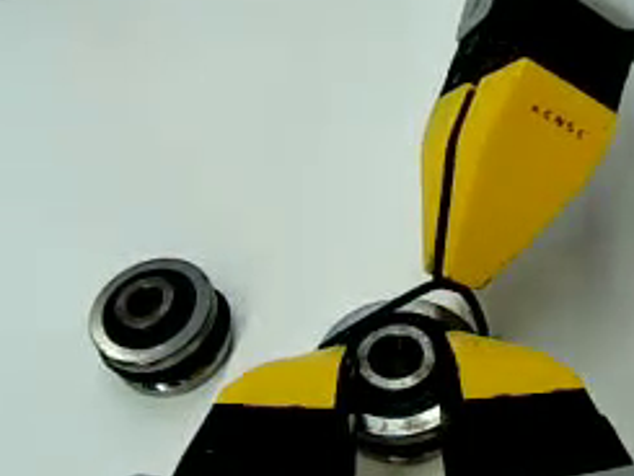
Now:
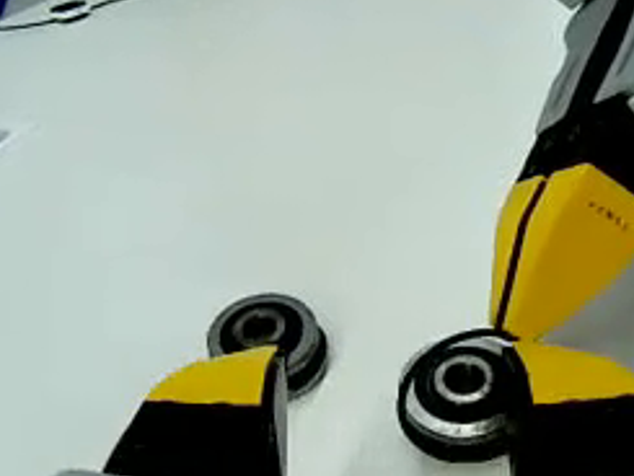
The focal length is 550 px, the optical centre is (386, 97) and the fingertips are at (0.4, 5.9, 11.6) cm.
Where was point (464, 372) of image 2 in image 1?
[394, 349]
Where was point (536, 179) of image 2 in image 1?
[463, 89]
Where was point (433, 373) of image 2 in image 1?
[356, 353]
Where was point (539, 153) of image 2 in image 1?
[463, 59]
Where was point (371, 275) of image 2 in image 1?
[284, 231]
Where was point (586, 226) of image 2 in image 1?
[531, 134]
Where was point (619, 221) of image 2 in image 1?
[571, 127]
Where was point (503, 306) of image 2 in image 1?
[439, 244]
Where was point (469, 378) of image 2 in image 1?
[401, 358]
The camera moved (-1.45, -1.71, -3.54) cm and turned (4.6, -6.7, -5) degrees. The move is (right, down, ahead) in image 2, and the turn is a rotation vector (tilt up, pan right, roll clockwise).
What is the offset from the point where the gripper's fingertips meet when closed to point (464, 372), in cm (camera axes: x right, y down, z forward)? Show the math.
Same point in image 1: (394, 349)
Lens distortion: too large to triangulate
Estimated depth ≈ 15.6 cm
Right of the camera ≈ 2.4 cm
Down from the camera ≈ 8.6 cm
From the fingertips = (right, down, depth) - fingertips = (2.4, 8.6, 15.6) - (0.4, 5.9, 11.6) = (2.0, 2.7, 4.0) cm
Is that point where the fingertips would close? no
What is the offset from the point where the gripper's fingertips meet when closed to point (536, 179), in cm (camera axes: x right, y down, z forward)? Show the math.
Same point in image 1: (463, 89)
Lens distortion: too large to triangulate
Estimated depth ≈ 16.3 cm
Right of the camera ≈ 4.6 cm
Down from the camera ≈ 2.5 cm
From the fingertips = (right, down, depth) - fingertips = (4.6, 2.5, 16.3) - (0.4, 5.9, 11.6) = (4.2, -3.4, 4.7) cm
Is that point where the fingertips would close? no
